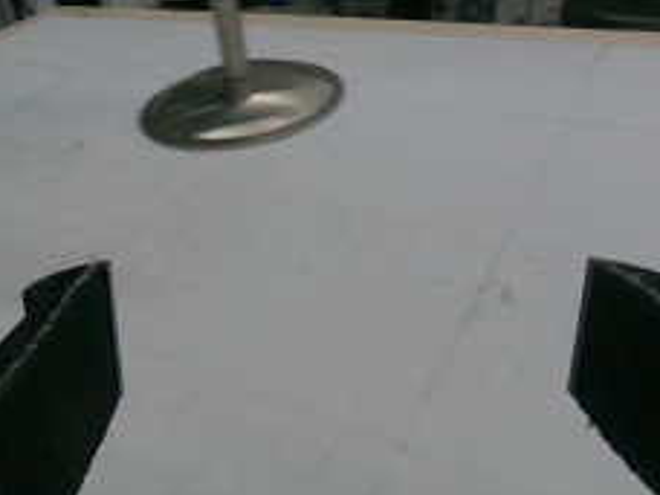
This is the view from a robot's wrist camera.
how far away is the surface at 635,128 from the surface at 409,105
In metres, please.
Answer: 0.134 m
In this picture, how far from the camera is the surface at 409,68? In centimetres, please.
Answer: 47.6 cm
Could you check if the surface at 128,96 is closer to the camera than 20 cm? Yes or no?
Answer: no
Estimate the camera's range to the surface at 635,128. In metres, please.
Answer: 0.371 m
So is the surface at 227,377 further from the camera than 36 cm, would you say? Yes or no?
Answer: no
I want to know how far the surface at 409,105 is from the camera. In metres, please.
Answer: 0.424 m
